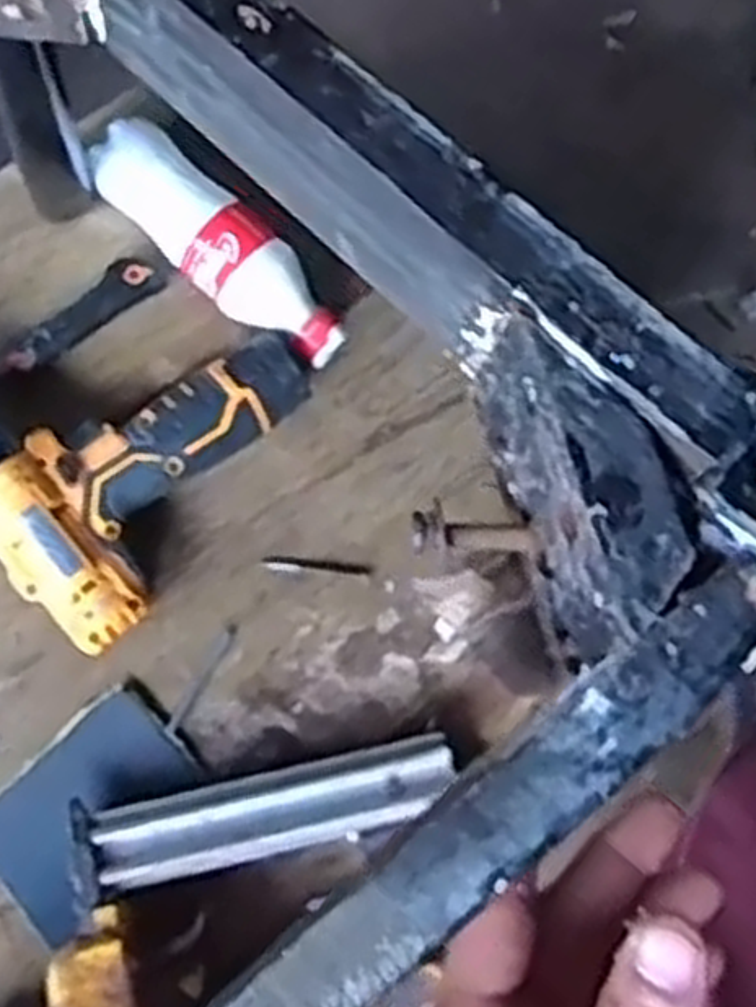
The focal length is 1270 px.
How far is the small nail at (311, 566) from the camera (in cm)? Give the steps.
Edges: (261, 563), (374, 571)
Real size ≈ 6.6 cm
Size in the image = √((374 − 261)² + (571 − 563)²) = 113 px
Distance from the camera = focal length × real size / size in the image = 1270 × 6.6 / 113 = 74.2 cm
